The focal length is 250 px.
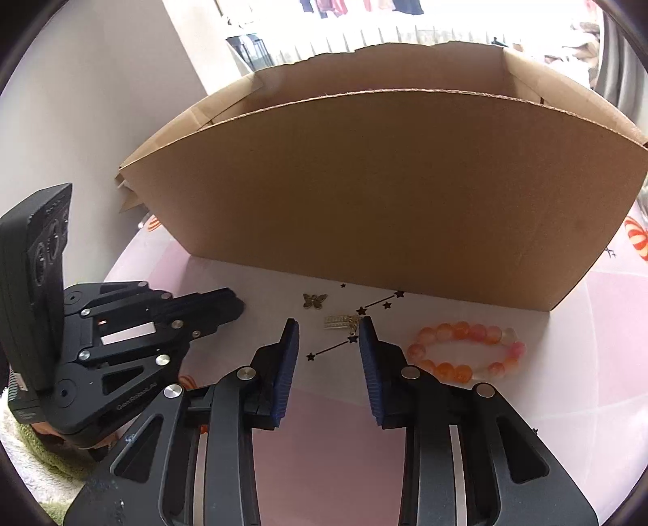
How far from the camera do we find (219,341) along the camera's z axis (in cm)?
14.3

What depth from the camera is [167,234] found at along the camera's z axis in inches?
9.24

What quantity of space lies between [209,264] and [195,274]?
16 mm

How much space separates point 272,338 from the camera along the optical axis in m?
0.134

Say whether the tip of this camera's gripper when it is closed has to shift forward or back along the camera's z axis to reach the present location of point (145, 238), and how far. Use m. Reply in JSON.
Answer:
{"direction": "forward", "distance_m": 0.122}

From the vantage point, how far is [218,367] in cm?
13.1

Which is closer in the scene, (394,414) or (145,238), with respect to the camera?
(394,414)

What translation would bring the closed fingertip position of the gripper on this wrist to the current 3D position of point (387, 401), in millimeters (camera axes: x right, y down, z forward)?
(14, 1, -68)

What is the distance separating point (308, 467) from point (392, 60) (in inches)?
12.59

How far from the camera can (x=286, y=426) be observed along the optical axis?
10.2 centimetres

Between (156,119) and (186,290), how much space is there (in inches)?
47.81

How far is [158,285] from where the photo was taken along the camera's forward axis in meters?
0.188

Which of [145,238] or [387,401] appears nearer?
[387,401]

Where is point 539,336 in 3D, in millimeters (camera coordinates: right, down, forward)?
(110, 36, 93)

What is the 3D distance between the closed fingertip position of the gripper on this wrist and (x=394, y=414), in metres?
0.075

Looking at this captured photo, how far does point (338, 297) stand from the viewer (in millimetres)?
138

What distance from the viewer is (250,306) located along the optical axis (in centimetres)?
15.1

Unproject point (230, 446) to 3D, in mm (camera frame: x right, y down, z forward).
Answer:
(-23, 40, 41)

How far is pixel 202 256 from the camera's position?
0.629ft

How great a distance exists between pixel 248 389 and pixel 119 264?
316 millimetres

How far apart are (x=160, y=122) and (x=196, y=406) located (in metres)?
1.326

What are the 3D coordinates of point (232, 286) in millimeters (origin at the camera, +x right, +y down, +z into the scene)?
(-71, 13, 165)

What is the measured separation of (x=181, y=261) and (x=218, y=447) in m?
0.202
